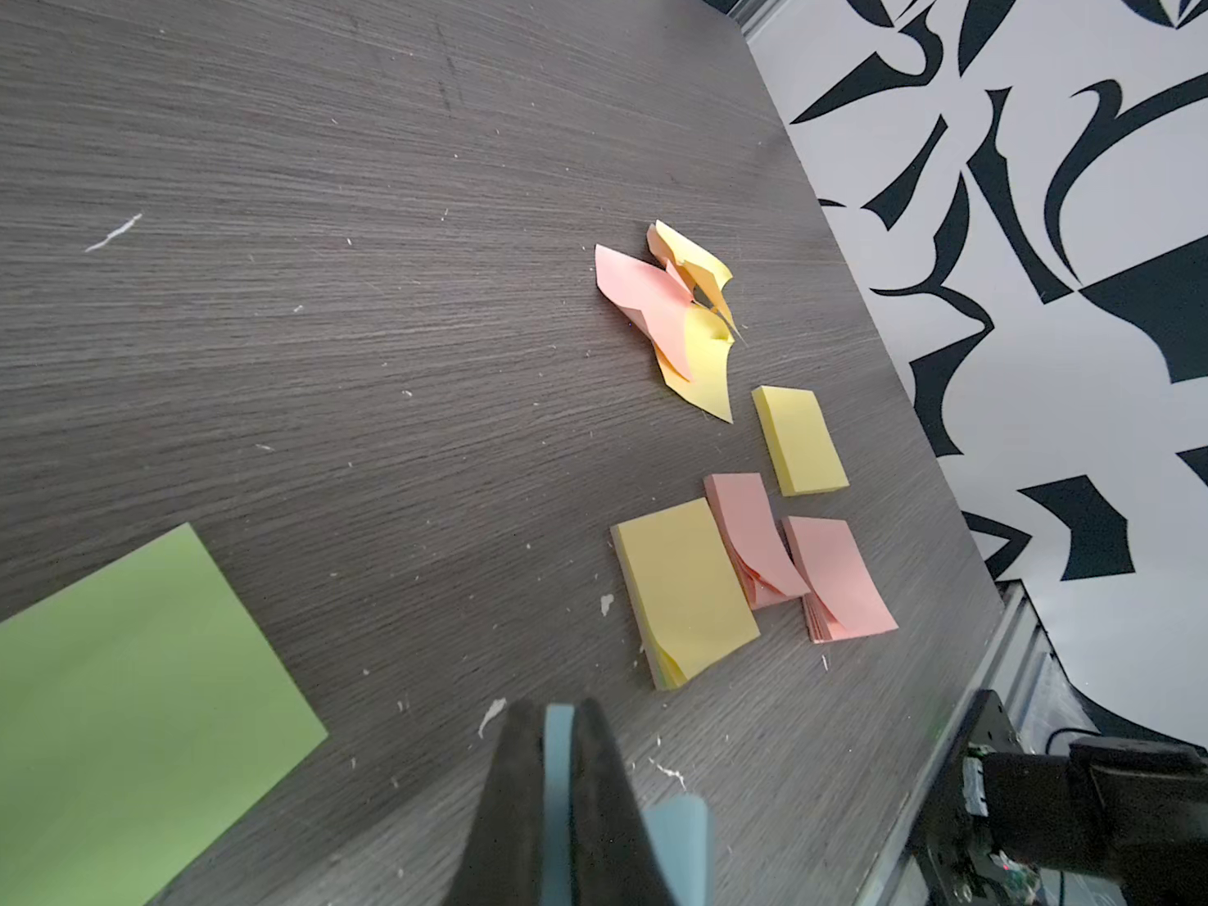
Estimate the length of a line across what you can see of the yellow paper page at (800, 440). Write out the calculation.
Physical span ≈ 7.7 cm
Edges: (784, 387), (816, 492)
Apparent span = sqrt((816 - 784)^2 + (492 - 387)^2) = 110 px
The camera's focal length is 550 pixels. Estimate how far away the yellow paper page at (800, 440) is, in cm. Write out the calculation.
Distance = focal length * physical span / apparent span = 550 * 7.7 / 110 = 38.5 cm
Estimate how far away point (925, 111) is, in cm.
62.9
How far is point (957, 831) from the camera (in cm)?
35.3
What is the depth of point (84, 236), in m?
0.183
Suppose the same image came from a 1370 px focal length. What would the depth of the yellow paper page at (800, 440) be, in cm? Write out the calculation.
Distance = focal length * physical span / apparent span = 1370 * 7.7 / 110 = 95.9 cm
